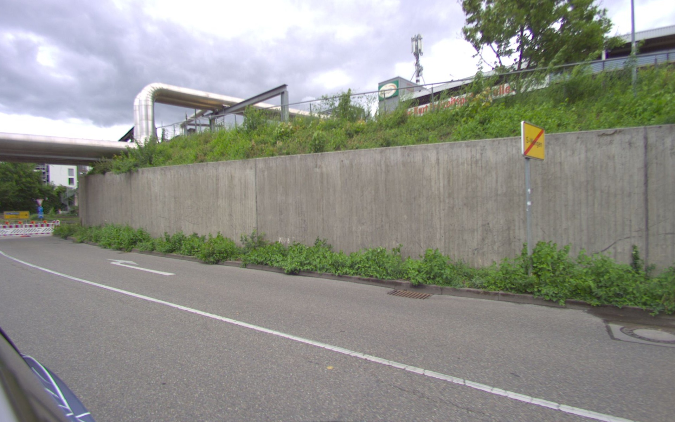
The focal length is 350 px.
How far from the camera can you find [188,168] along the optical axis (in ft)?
47.4

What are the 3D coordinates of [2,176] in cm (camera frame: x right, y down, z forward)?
(-6524, -651, 6942)

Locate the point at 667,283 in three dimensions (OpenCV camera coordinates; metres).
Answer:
(4.90, 1.05, 5.12)

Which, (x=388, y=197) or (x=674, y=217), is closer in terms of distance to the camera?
(x=674, y=217)

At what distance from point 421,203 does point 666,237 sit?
14.4 feet

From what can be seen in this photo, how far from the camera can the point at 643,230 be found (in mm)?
6170

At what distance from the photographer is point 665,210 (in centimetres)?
600

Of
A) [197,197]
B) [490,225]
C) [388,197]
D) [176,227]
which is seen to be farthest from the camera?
[176,227]

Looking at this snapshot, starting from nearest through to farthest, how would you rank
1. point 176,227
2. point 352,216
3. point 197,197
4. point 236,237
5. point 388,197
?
point 388,197, point 352,216, point 236,237, point 197,197, point 176,227

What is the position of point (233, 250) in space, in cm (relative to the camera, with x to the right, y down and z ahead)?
(-311, 123, 1102)

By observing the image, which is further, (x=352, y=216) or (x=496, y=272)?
(x=352, y=216)

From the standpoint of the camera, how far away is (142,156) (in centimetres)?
1888

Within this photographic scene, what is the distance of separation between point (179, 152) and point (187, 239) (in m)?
6.82

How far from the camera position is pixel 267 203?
11.6 metres

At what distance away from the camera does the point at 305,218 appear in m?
10.6

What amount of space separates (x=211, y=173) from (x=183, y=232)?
2593 millimetres

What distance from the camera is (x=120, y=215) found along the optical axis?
19205 millimetres

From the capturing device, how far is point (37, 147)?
19.3 meters

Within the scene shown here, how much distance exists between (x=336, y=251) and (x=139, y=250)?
28.7 ft

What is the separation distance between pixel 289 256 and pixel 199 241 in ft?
16.3

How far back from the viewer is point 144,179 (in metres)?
17.0

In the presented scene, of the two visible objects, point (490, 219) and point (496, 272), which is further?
point (490, 219)

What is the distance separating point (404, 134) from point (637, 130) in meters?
5.48
